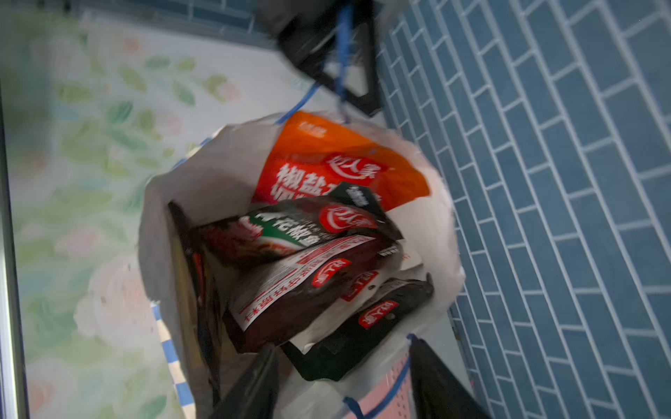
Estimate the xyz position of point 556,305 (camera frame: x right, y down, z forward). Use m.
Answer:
(0.415, 0.156, 0.447)

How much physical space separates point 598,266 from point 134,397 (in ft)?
2.39

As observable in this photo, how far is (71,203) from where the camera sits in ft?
1.07

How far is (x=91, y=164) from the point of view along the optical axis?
0.34 m

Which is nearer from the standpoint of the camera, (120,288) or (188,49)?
(120,288)

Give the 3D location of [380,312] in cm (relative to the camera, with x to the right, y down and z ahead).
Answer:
(4.2, 8.9, 23.6)

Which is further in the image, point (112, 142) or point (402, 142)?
point (112, 142)

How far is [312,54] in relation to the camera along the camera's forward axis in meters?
0.17

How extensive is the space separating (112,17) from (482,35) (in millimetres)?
694

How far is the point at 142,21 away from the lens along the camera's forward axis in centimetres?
43.4

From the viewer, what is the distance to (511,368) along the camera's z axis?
1.703 ft

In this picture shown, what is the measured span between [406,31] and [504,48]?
10.42 inches

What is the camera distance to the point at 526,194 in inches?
18.68

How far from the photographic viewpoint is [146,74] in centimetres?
41.4

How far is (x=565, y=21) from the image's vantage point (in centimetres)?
38.6

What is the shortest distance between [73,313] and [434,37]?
813mm

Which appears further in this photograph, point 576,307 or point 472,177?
point 472,177
